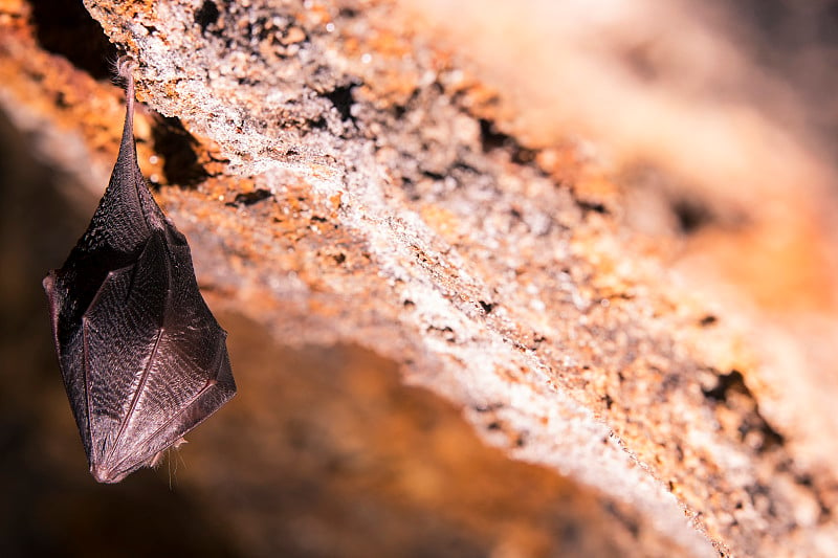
Query: hey which is further back, point (625, 241) or the bat at (134, 327)
Result: the bat at (134, 327)
Query: how far apart point (746, 265) and the bat at (134, 327)
[millimetres]
Result: around 90 millimeters
Query: How far is point (446, 38) located from point (625, 241), in millimetres?
Result: around 30 millimeters
Query: Along the viewing direction, how far away is point (746, 265), in millimetres?
Result: around 63 millimeters
Query: How far does the camera sit from point (446, 38), in millimetres?
Result: around 70 millimeters
Query: So how far away from us is point (570, 288) in this picture, in millimetres?
Result: around 76 millimeters
